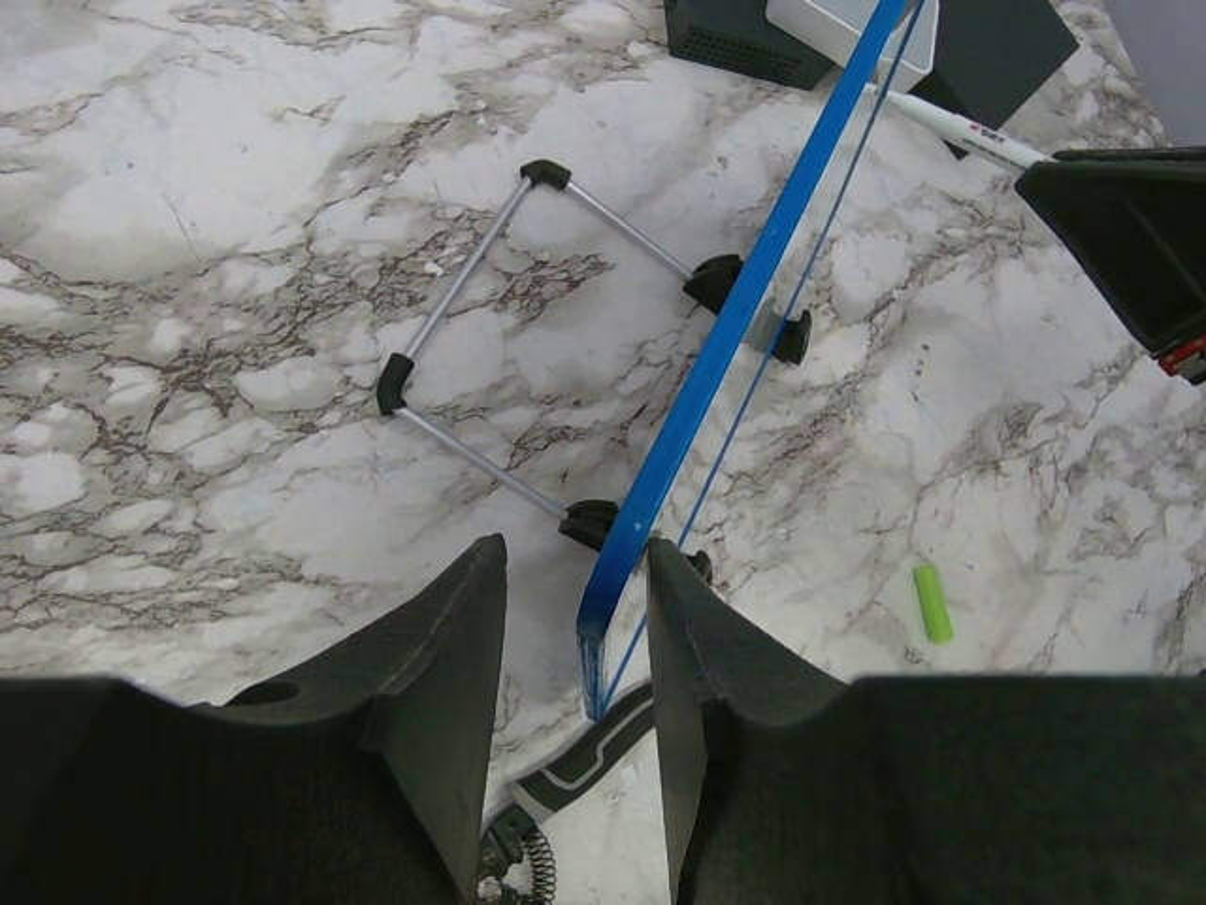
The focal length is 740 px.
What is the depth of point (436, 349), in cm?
33.0
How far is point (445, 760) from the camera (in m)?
0.097
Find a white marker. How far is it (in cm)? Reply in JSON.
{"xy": [977, 140], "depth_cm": 29.0}
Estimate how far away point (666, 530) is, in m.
0.355
